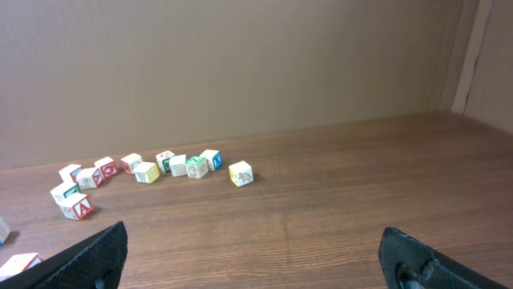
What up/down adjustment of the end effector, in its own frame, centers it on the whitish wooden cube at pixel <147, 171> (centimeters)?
17.5 cm down
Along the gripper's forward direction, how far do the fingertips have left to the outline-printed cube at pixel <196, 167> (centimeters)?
approximately 34.8 cm
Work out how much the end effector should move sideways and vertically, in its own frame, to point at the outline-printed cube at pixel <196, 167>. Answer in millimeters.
108 mm left, 168 mm down
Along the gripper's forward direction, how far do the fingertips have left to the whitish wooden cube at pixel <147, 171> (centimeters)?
approximately 34.4 cm
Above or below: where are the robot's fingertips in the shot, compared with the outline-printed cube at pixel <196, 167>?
below
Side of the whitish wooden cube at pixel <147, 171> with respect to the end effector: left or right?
left
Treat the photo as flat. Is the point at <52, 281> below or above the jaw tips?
below
